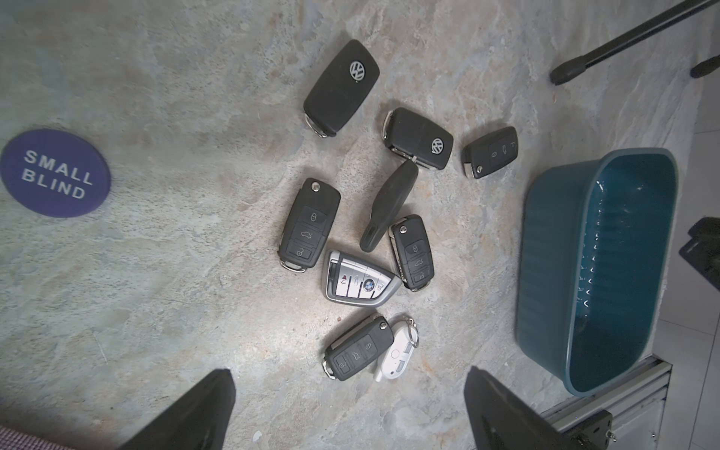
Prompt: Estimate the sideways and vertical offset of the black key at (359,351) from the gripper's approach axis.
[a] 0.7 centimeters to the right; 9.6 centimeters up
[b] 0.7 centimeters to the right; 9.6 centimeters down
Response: b

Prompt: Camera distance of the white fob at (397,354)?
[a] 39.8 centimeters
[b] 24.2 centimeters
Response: b

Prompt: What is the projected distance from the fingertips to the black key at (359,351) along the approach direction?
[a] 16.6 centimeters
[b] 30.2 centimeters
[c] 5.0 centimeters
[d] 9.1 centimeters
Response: d

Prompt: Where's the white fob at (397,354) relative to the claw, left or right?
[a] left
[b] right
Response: b

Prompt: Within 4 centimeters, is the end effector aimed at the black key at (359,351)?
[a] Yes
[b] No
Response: b

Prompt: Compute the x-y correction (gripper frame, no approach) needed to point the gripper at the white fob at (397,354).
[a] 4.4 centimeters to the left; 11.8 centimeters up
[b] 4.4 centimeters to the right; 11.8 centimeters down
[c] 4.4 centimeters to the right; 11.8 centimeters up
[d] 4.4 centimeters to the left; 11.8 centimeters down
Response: b

